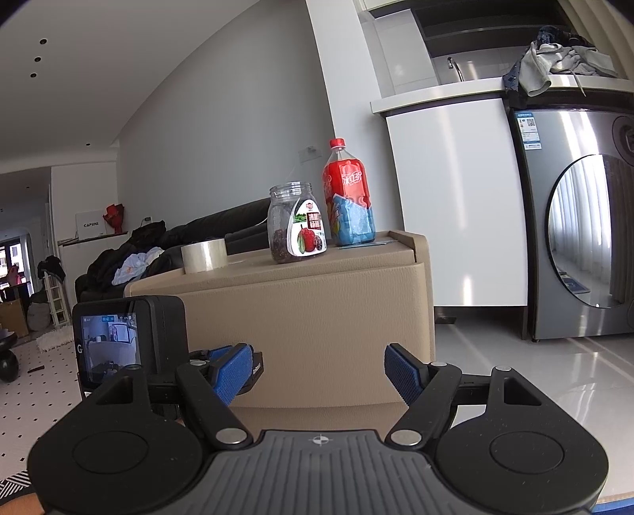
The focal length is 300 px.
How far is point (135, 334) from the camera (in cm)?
14.1
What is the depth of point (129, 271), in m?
1.69
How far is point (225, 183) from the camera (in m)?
2.32
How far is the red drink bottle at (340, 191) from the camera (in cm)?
56.7
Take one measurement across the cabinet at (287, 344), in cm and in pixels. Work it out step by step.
Real size ≈ 18.7 cm
Opposite edges: (276, 264), (297, 408)
Size in the image = √((297 − 276)² + (408 − 264)²) = 146 px
